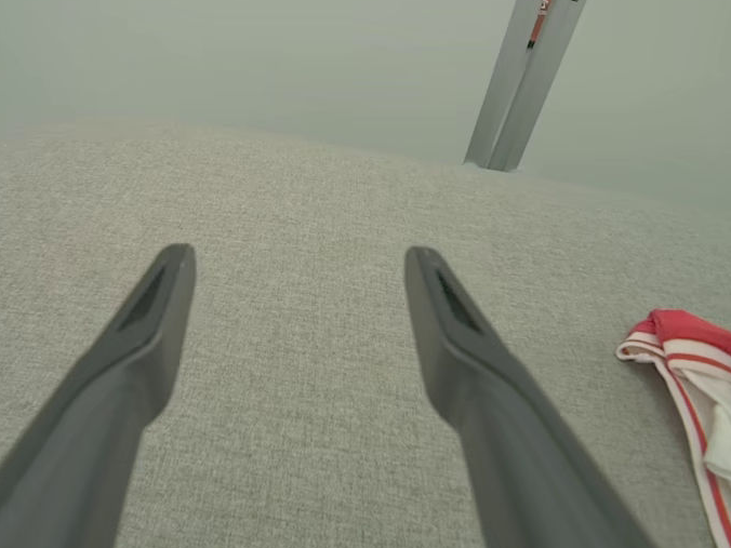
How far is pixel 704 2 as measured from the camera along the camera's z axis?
655 millimetres

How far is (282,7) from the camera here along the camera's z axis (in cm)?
64.3

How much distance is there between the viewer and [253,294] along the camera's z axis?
26.5 centimetres

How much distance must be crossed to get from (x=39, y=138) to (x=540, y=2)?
0.590 m

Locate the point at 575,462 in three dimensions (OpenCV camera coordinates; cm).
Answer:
(2.5, 2.2, 6.9)

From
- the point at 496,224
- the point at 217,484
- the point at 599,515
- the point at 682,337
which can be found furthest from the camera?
the point at 496,224

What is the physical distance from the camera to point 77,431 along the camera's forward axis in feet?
0.211

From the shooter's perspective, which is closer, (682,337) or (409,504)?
(409,504)

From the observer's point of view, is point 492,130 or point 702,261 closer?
point 702,261

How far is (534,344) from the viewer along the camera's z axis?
0.907 feet

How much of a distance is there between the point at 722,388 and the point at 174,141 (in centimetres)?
37.2

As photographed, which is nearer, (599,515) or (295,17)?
(599,515)

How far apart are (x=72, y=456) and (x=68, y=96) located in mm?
810

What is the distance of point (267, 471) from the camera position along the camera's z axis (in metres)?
0.197

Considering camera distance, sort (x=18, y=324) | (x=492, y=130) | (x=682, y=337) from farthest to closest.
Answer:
(x=492, y=130) → (x=682, y=337) → (x=18, y=324)

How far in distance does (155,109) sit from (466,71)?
0.440m

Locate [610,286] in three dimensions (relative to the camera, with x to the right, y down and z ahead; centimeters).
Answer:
(14.1, 0.7, 32.9)

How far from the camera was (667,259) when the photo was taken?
0.370 metres

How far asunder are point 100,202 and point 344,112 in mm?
481

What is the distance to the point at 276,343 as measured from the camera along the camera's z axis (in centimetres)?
24.3

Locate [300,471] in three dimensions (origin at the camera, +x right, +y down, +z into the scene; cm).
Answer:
(-2.4, 7.4, 20.0)

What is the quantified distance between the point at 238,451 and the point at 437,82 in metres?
0.621

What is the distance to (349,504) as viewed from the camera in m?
0.195
